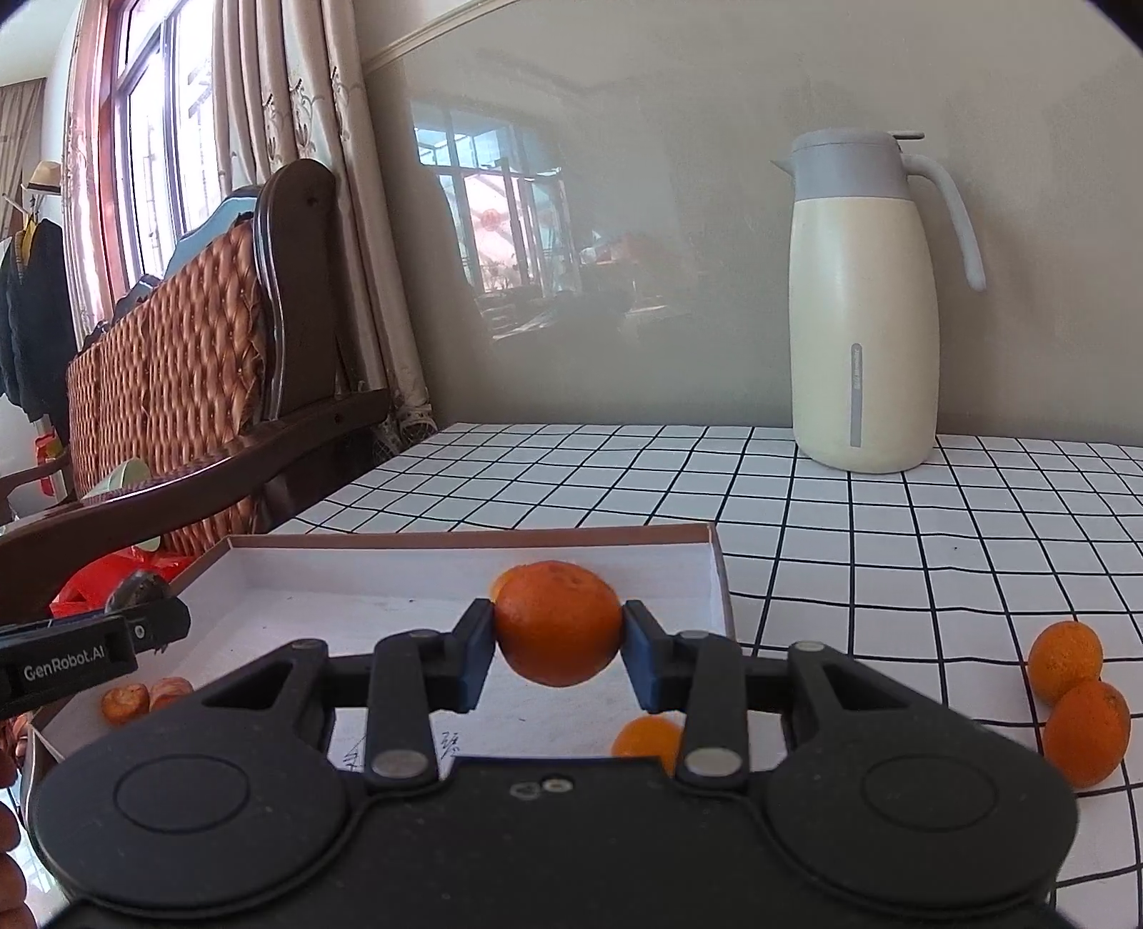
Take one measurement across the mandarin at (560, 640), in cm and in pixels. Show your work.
Actual size ≈ 3.4 cm
Edge pixels: (550, 560), (567, 687)
Size in the image = √((567 − 550)² + (687 − 560)²) = 128 px
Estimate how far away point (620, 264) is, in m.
0.539
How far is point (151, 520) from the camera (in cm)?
38.6
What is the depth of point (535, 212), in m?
0.557
